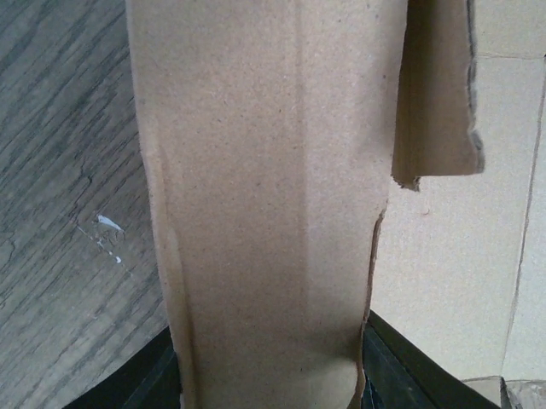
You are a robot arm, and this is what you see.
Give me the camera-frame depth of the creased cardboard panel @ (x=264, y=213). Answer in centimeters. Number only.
6.7
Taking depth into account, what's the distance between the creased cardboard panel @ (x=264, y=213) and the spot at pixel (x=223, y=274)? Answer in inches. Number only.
0.6
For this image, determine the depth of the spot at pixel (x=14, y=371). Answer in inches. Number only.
6.1
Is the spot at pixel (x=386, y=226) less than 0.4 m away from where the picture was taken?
yes
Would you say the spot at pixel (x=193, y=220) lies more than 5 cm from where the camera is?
yes
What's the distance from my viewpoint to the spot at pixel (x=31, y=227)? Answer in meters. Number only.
0.146
